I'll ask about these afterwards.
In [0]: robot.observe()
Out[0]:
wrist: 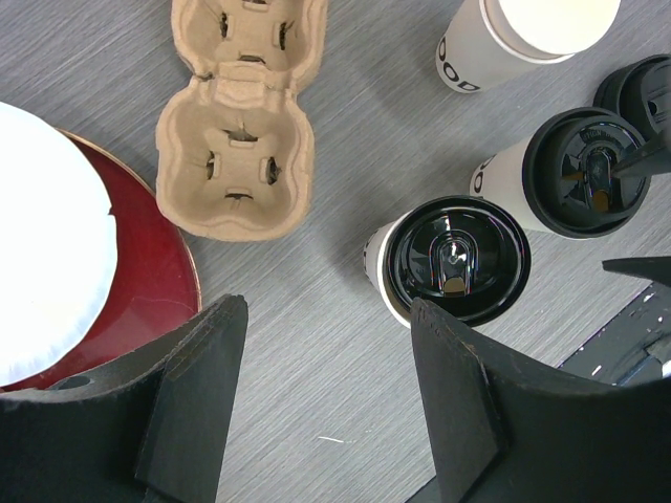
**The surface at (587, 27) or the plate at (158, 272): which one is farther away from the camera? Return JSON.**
{"estimate": "plate at (158, 272)"}

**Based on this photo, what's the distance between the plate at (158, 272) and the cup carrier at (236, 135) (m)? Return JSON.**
{"estimate_m": 0.132}

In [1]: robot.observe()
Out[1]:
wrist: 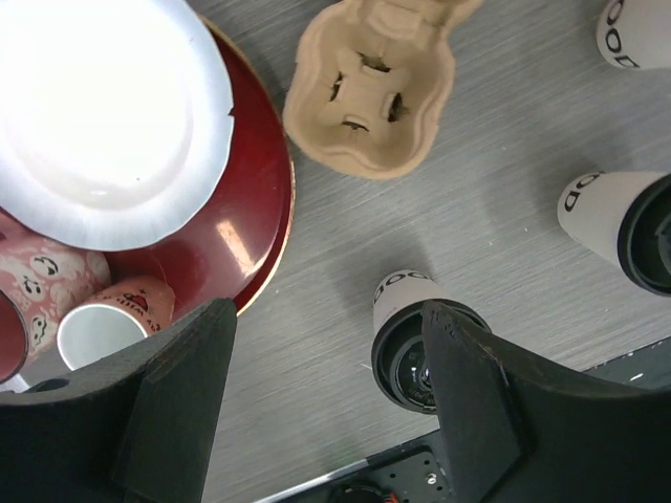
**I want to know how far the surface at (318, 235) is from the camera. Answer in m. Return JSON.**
{"estimate_m": 0.378}

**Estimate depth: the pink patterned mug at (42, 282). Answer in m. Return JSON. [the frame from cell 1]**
{"estimate_m": 0.289}

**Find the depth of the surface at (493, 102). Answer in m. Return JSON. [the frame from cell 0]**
{"estimate_m": 0.385}

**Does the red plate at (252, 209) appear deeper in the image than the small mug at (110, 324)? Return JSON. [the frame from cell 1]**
{"estimate": true}

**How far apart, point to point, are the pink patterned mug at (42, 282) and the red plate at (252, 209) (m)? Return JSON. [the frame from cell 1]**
{"estimate_m": 0.165}

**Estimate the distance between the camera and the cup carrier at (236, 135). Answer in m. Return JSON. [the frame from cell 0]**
{"estimate_m": 0.320}

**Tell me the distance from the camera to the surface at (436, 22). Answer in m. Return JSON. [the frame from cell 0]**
{"estimate_m": 0.372}

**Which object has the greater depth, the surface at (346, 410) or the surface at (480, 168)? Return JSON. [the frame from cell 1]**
{"estimate": "surface at (346, 410)"}

